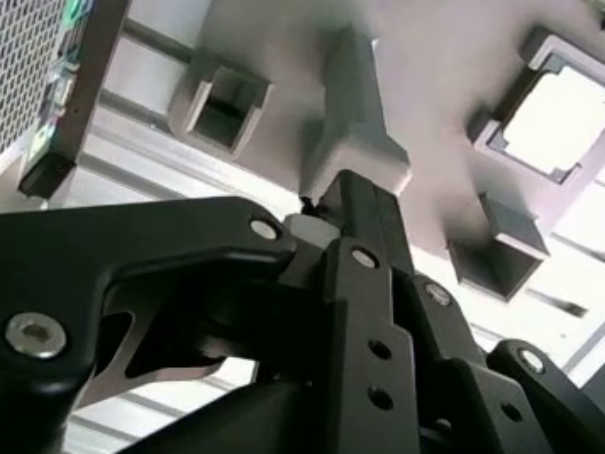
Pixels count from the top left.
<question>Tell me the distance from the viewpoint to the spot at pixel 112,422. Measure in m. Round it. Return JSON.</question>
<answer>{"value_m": 0.47}</answer>
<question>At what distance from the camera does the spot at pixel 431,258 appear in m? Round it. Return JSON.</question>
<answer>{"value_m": 0.40}</answer>
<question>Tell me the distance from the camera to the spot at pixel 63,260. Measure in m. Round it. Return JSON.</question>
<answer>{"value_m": 0.09}</answer>
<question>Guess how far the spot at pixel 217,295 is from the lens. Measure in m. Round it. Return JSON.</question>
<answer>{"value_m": 0.11}</answer>
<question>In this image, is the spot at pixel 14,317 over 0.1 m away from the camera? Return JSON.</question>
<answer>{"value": false}</answer>
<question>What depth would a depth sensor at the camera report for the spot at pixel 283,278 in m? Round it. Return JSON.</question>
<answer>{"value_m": 0.11}</answer>
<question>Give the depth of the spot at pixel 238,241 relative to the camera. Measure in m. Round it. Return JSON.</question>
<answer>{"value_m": 0.11}</answer>
